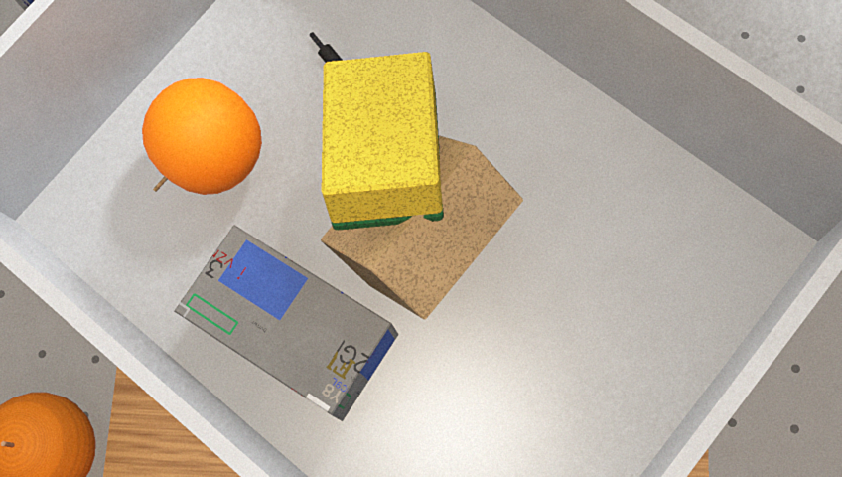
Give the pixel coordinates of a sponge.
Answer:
(380, 141)

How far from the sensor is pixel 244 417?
59.1 centimetres

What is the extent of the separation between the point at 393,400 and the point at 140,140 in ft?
0.745

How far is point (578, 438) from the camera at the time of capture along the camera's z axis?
571mm

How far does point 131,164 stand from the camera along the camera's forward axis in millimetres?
638

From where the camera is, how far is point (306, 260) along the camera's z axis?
612 mm

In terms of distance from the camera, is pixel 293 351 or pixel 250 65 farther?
pixel 250 65

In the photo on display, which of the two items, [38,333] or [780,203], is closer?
[780,203]

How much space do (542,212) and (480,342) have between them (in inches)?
3.35

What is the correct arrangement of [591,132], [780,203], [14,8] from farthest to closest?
[14,8] > [591,132] > [780,203]

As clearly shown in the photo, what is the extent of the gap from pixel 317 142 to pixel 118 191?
0.412 feet

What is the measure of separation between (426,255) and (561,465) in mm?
140

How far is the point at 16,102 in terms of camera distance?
0.567 meters

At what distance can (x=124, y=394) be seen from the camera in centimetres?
60.4

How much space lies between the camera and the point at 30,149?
1.979ft

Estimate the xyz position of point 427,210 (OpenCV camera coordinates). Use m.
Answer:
(0.003, -0.014, 0.526)

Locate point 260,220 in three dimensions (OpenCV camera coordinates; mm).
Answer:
(-96, -11, 621)

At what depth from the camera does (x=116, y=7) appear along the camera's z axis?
0.585m
